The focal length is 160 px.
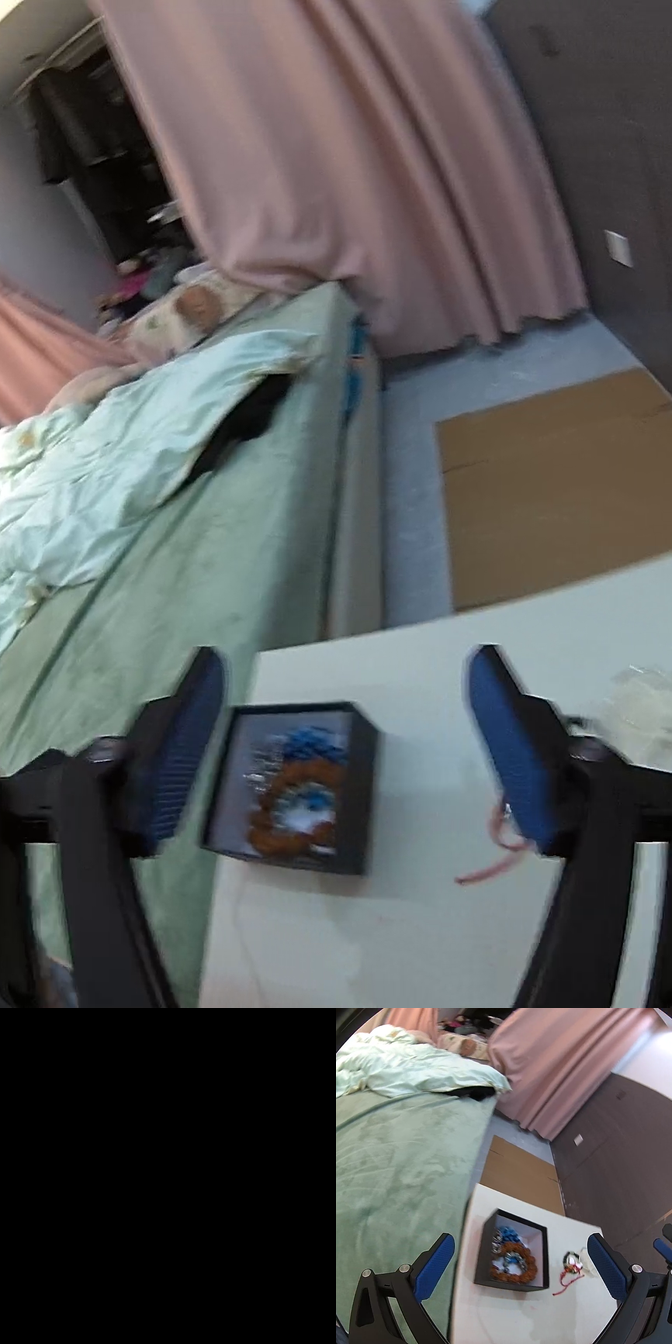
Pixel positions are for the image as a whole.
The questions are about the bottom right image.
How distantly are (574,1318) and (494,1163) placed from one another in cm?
102.6

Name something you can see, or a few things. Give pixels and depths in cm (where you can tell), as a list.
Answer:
- pale quilt (402, 1067)
- dark wall (635, 1150): 73.9 cm
- clear pouch (587, 1260)
- black open jewelry box (545, 1256): 23.6 cm
- red cord (570, 1269)
- orange bead bracelet (532, 1271)

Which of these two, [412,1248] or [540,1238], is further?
[540,1238]

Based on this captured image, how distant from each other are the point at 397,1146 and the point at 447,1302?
31.6cm

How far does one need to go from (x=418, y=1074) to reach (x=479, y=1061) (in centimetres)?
107.2

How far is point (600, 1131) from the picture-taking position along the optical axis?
1.10 meters

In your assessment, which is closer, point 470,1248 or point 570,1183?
point 470,1248

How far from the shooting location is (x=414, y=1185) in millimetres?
263

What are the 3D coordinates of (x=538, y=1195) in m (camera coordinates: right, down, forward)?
(0.248, 0.143, 1.133)

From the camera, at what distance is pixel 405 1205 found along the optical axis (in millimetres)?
230

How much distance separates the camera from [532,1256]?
25.0cm

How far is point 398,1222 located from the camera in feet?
0.68

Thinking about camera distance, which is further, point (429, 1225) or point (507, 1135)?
point (507, 1135)

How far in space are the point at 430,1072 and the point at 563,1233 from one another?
722mm

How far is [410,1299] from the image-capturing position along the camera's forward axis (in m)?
0.04

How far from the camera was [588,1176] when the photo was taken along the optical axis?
3.514 feet

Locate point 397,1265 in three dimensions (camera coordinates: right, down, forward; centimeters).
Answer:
(-15.8, 12.2, 16.4)

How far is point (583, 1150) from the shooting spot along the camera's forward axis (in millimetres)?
1225
